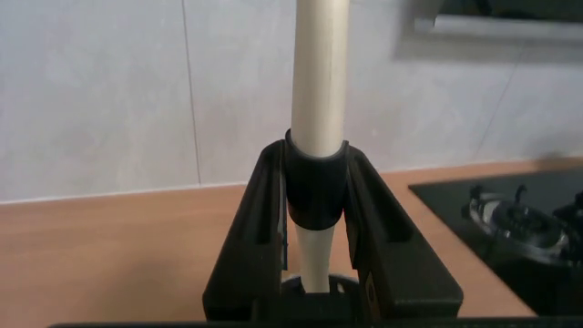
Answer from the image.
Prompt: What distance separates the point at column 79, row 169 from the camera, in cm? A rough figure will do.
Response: 65

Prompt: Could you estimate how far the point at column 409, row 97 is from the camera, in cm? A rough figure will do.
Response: 81

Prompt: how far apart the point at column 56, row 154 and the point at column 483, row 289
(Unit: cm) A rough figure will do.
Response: 90

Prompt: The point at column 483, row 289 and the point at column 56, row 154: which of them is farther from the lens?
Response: point at column 56, row 154

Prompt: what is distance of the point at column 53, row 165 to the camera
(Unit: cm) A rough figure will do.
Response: 63

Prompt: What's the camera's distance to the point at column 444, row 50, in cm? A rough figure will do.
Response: 75

